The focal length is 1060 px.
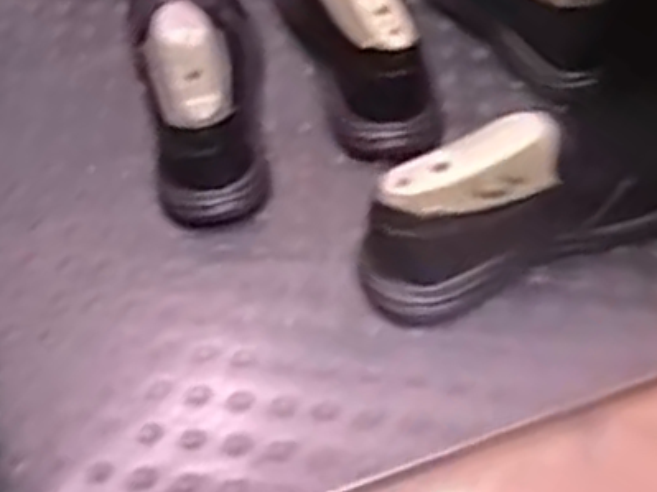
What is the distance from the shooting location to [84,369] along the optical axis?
0.73 meters

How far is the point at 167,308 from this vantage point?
757 mm

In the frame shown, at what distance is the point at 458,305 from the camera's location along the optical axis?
2.401 ft

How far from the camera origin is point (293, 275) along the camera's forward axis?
0.77 meters

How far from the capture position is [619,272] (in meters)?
0.75

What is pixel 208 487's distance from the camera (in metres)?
0.67

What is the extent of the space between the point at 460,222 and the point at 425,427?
133mm

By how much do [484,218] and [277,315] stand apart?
162 mm

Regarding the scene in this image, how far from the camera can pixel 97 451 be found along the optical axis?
0.68 metres

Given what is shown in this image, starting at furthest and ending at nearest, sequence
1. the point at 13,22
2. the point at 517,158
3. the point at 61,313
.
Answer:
1. the point at 13,22
2. the point at 61,313
3. the point at 517,158

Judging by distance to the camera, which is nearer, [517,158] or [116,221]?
[517,158]

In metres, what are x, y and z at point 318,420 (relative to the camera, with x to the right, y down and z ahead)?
(-0.007, 0.114, 0.692)

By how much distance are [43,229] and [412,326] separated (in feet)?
0.97

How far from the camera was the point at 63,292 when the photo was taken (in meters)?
0.77

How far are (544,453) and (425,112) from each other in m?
0.30

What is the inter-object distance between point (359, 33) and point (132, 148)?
0.22 m

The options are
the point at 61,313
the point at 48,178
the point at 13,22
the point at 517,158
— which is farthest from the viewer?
the point at 13,22

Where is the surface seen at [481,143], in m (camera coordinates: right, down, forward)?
(0.098, -0.066, 0.686)

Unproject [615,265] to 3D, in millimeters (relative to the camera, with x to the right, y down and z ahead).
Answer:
(200, 14, 751)

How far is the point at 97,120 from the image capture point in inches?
34.67

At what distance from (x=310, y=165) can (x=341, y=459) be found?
0.862 ft

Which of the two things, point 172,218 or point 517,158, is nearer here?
point 517,158

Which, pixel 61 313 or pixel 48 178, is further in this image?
pixel 48 178
